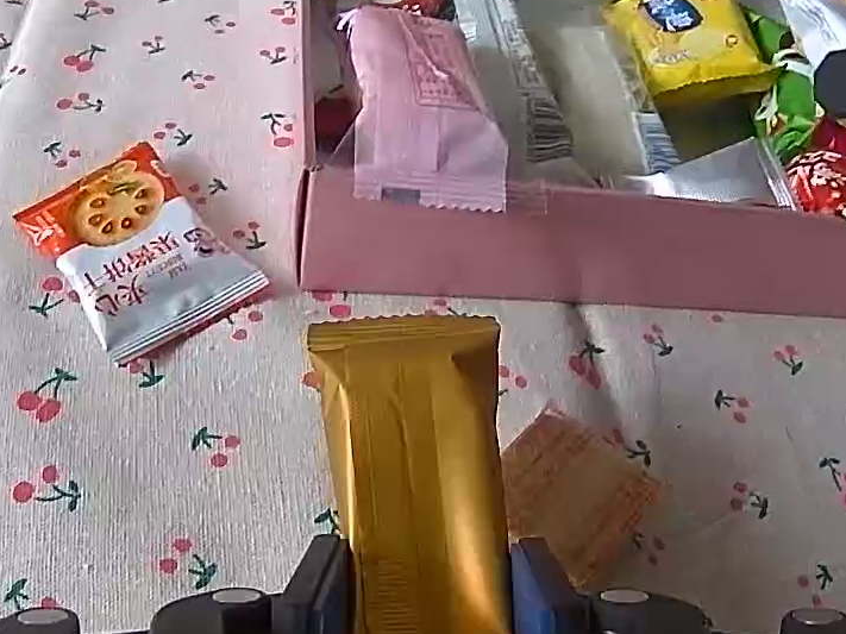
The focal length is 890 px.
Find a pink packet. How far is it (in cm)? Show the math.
Location: (432, 143)
Edge pixels: (359, 114), (487, 105)
Size in the image = √((487 − 359)² + (114 − 105)²) = 128 px
Real size ≈ 3.4 cm
Depth = focal length × real size ÷ size in the image = 890 × 3.4 ÷ 128 = 23.6 cm
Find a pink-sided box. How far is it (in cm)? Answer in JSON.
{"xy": [557, 245], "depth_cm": 24.8}
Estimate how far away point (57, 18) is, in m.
0.323
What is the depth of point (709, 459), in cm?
24.1
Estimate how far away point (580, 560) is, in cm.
19.1
